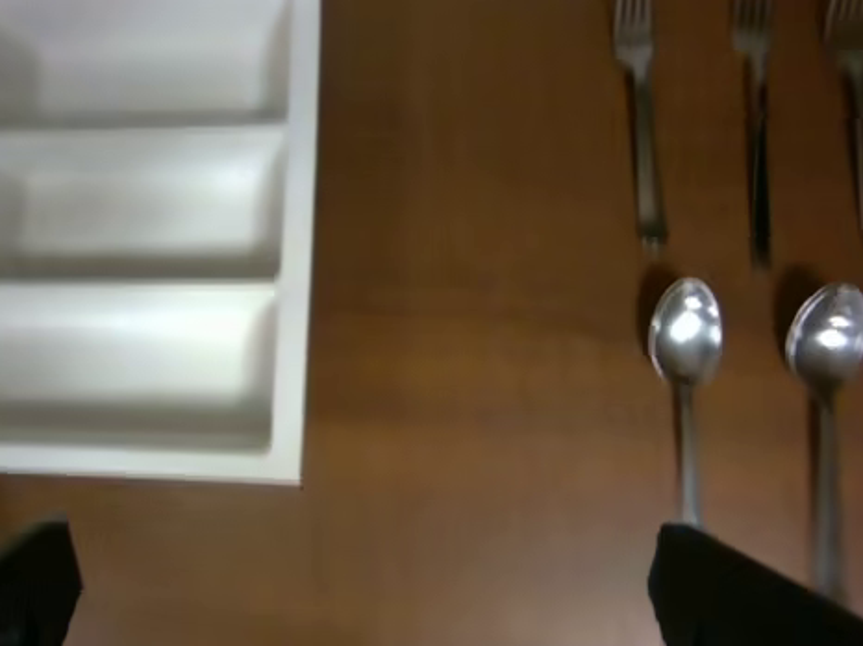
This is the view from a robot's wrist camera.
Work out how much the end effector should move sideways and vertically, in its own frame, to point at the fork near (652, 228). 19.0 centimeters to the right, then 3.0 centimeters down
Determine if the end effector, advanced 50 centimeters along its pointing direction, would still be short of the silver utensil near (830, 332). no
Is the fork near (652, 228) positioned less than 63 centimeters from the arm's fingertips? yes
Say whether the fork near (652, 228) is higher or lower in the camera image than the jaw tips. higher
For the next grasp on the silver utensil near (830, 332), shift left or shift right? right
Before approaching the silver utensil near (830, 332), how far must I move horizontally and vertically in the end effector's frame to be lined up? 27.8 centimeters to the right, then 7.5 centimeters down
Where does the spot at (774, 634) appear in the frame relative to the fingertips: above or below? below
